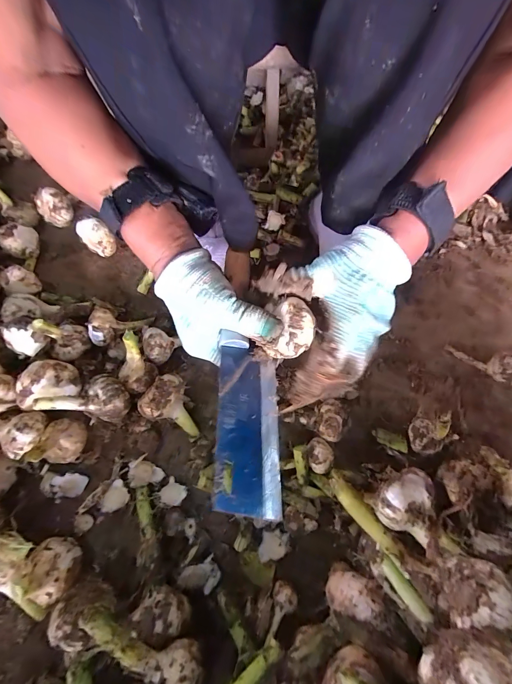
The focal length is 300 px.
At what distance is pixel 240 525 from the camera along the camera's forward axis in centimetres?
33.1

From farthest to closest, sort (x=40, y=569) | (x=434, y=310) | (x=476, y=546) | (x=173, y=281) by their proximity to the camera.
(x=434, y=310) → (x=40, y=569) → (x=476, y=546) → (x=173, y=281)

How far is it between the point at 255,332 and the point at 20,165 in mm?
623

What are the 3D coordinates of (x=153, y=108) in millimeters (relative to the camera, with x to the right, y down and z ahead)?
(-71, -162, 206)

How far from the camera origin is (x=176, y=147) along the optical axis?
0.746 feet

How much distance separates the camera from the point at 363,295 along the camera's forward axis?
23.3cm

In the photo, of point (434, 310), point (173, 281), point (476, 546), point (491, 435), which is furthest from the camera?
point (434, 310)

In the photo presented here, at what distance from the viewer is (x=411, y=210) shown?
232mm

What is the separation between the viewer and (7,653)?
29.5cm

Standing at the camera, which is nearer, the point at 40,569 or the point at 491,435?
the point at 40,569

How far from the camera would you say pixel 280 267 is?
0.800 ft

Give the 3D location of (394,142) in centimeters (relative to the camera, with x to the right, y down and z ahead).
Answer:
(10.0, -14.4, 21.4)

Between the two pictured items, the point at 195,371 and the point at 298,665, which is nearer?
the point at 298,665

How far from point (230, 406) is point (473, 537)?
0.248 meters

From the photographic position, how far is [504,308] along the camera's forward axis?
1.445 feet

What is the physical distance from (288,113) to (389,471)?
63.2cm

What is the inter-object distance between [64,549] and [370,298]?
38.7cm

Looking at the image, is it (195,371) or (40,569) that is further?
(195,371)

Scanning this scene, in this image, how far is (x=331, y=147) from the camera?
27.2 centimetres

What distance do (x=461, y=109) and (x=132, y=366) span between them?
40.6cm

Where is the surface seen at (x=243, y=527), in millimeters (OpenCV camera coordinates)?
(-14, 203, 326)

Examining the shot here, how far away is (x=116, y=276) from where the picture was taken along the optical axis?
0.463 m

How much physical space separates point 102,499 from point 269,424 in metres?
0.235
